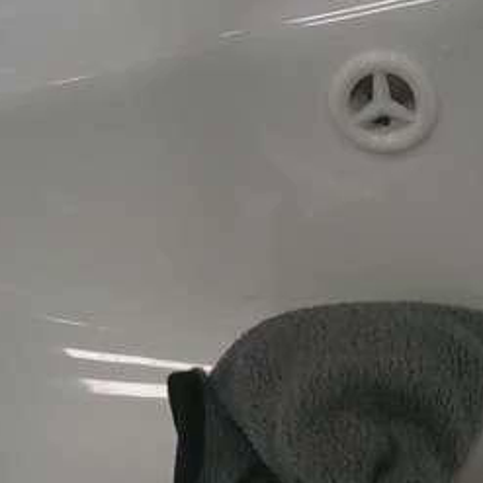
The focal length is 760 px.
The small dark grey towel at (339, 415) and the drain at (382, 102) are 8.4 centimeters apart.
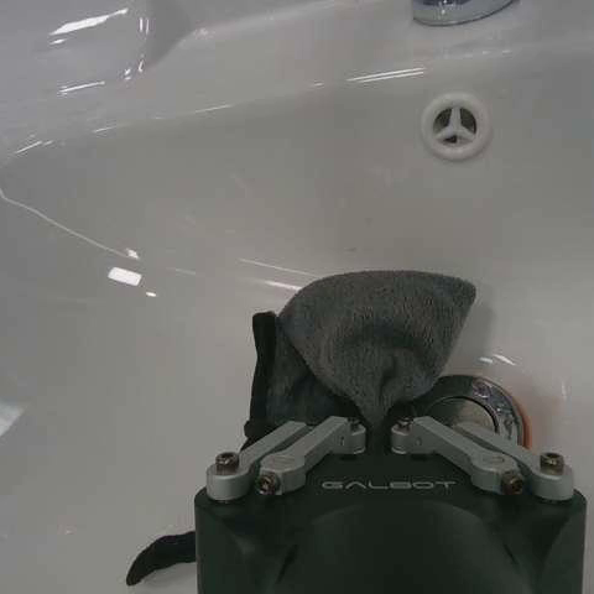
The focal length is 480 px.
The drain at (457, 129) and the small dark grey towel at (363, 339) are 9.5 centimeters apart.
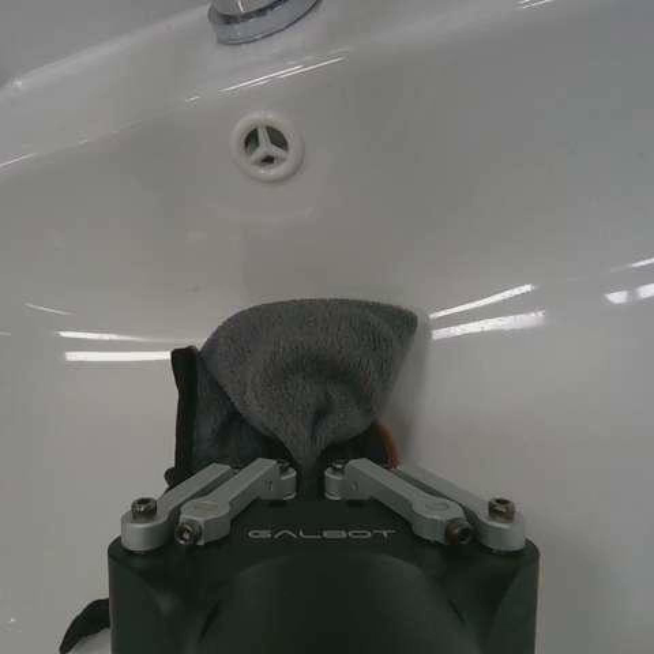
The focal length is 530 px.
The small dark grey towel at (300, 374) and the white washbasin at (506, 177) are 10.4 centimeters apart.
